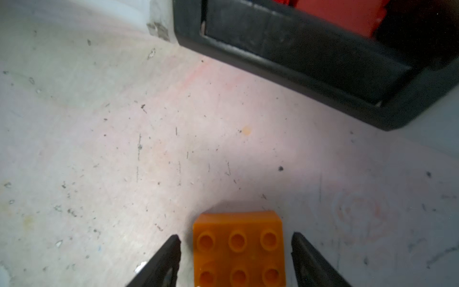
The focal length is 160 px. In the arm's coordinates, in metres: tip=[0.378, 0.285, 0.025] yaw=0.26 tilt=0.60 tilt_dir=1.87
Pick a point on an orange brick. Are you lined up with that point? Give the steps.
Orange brick: pixel (238, 241)
Spot straight below the gripper: (232, 240)
Offset right in the picture ≈ 0.003 m
Offset up in the picture ≈ 0.003 m
Picture right, in the arm's axes = (cos(yaw), sin(yaw)) = (cos(0.26), sin(0.26)) = (0.966, 0.257)
Picture up, in the arm's axes = (-sin(yaw), cos(yaw)) = (-0.257, 0.966)
Move = offset right × picture right + offset up × picture up = 0.003 × (0.966, 0.257) + 0.003 × (-0.257, 0.966) = (0.002, 0.004) m
New position = tip + move = (0.378, 0.285) + (0.002, 0.004) = (0.380, 0.289) m
Distance to move = √(0.002² + 0.004²) = 0.004 m
Lined up (within 0.02 m)? 0.004 < 0.02, so yes
